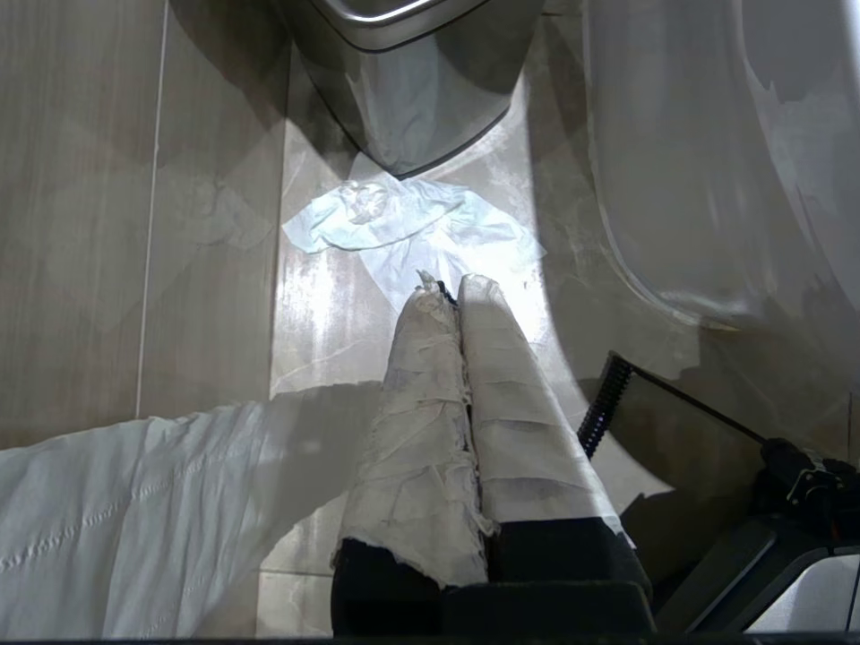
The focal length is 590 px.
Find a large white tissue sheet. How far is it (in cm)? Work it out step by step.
Pixel: (419, 225)
Endpoints: (381, 289), (450, 184)
Apparent size = sqrt((450 - 381)^2 + (289 - 184)^2) = 126 px
Actual size ≈ 13.6 cm
Distance = focal length * actual size / apparent size = 590 * 13.6 / 126 = 63.7 cm
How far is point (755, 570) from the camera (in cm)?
39.3
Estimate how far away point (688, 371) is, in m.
0.64
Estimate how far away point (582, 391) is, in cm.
63.2
